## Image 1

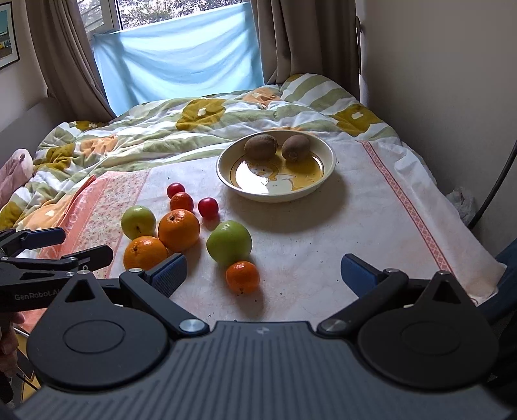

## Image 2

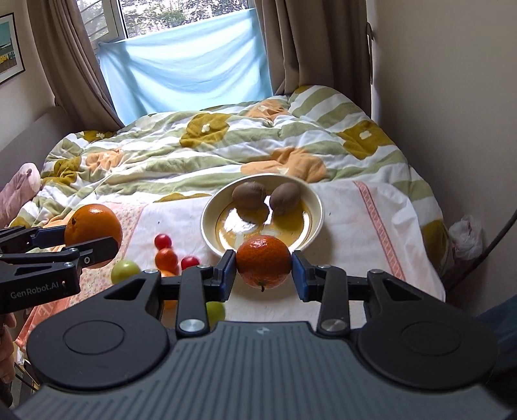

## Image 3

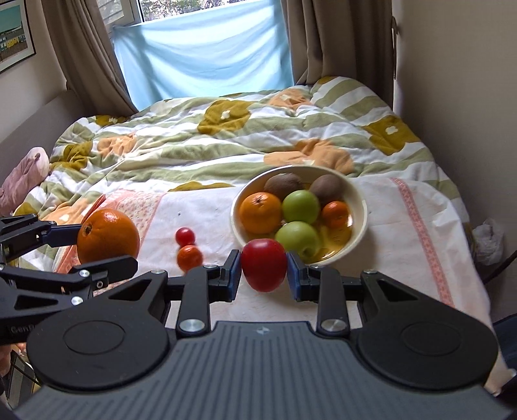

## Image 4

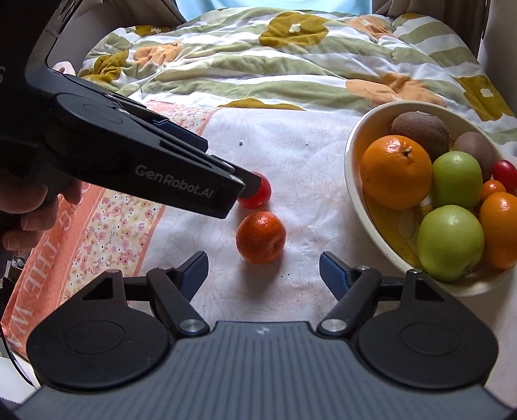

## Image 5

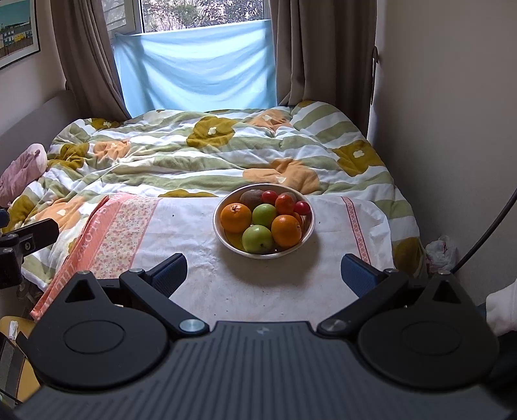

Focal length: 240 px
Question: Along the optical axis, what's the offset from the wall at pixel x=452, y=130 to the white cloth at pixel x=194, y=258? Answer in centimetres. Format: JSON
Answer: {"result_cm": -22.6}

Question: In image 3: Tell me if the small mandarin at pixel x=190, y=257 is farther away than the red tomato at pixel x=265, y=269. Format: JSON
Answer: {"result": true}

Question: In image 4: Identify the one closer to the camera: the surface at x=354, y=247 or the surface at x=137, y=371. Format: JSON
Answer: {"result": "surface at x=137, y=371"}

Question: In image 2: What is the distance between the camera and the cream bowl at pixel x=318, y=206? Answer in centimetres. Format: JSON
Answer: {"result_cm": 37.9}

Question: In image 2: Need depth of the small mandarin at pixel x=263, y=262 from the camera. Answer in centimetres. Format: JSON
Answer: {"result_cm": 12.8}

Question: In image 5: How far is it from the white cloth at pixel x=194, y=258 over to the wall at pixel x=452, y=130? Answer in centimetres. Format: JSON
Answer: {"result_cm": 95.0}

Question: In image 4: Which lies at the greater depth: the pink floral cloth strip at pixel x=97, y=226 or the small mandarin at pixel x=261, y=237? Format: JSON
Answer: {"result": "pink floral cloth strip"}

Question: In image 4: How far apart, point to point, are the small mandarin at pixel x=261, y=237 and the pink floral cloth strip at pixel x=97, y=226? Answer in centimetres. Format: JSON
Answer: {"result_cm": 20.6}

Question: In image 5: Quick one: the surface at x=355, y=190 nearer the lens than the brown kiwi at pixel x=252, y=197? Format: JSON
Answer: {"result": false}

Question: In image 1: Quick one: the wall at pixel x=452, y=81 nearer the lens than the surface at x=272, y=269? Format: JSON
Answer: {"result": false}

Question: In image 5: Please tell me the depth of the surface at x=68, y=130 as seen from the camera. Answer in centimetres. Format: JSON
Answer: {"result_cm": 112.0}

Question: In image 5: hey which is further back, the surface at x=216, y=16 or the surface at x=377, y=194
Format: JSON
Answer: {"result": "surface at x=216, y=16"}

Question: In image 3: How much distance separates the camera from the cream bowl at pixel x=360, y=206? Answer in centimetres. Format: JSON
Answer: {"result_cm": 33.2}

